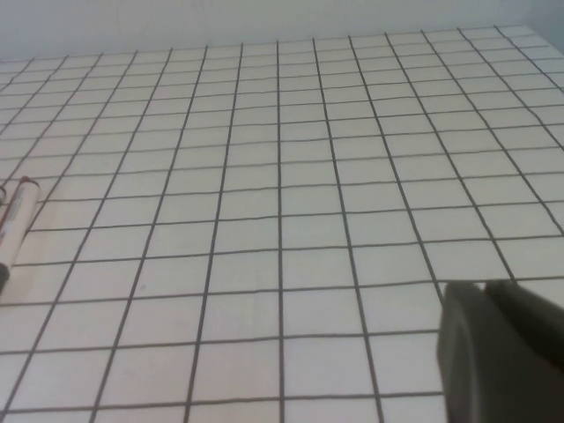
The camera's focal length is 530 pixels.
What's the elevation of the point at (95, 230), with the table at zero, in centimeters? 0.0
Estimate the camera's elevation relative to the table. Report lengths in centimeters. 23.6
